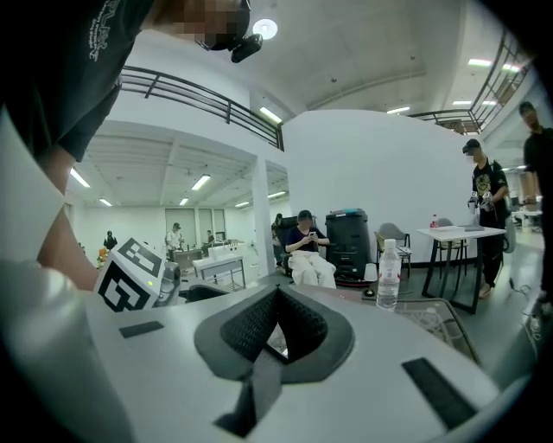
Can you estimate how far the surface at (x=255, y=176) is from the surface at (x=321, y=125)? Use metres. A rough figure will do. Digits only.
1.9
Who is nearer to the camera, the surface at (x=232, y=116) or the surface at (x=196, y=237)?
surface at (x=232, y=116)
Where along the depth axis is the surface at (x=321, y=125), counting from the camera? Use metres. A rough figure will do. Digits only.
2.5
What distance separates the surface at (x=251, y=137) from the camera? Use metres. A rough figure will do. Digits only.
2.3
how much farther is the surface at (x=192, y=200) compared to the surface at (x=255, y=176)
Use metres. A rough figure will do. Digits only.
2.5
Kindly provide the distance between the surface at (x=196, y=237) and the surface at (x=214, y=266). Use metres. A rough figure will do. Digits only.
4.4
